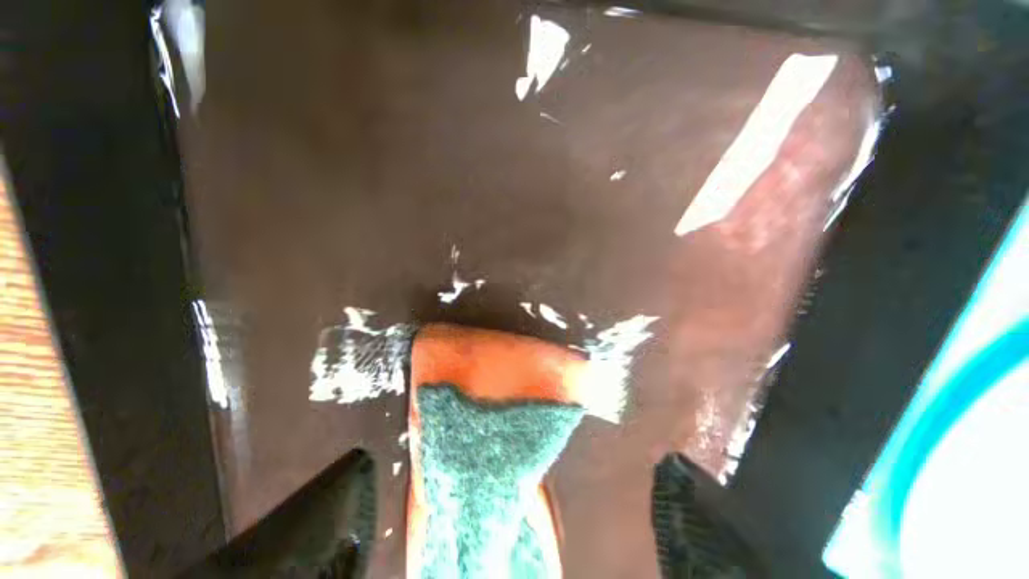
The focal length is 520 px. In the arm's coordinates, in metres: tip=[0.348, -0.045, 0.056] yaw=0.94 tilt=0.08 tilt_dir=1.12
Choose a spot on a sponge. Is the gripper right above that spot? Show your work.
Sponge: at (491, 435)
Spot straight below the gripper: (499, 346)
Error right in the image ≈ -0.003 m
Error up in the image ≈ -0.016 m
Image right, in the arm's axes = (cos(yaw), sin(yaw)) = (cos(0.94), sin(0.94)) = (0.590, 0.808)
Image up, in the arm's axes = (-sin(yaw), cos(yaw)) = (-0.808, 0.590)
Move = error right * image right + error up * image up = -0.003 * (0.590, 0.808) + (-0.016) * (-0.808, 0.590) = (0.011, -0.012) m
New position = tip + move = (0.348, -0.045) + (0.011, -0.012) = (0.359, -0.057) m
Length of the move = sqrt(0.011^2 + (-0.012)^2) = 0.016 m
Lined up (within 0.02 m)? 0.016 < 0.02, so yes
